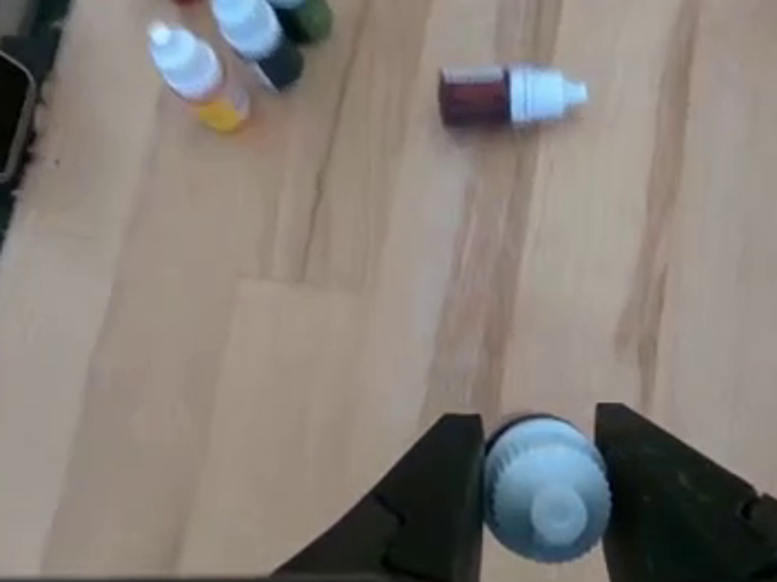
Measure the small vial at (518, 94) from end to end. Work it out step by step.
Physical span ~ 4.8 cm
Opposite edges: (439, 98), (587, 92)
Apparent span = sqrt((587 - 439)**2 + (98 - 92)**2) = 148 px
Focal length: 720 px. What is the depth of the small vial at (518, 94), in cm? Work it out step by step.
Distance = focal length * physical span / apparent span = 720 * 4.8 / 148 = 23.4 cm
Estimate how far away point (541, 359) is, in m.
0.23
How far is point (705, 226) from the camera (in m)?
0.23
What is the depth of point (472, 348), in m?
0.23
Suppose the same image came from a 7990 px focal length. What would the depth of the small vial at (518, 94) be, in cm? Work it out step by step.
Distance = focal length * physical span / apparent span = 7990 * 4.8 / 148 = 259.1 cm
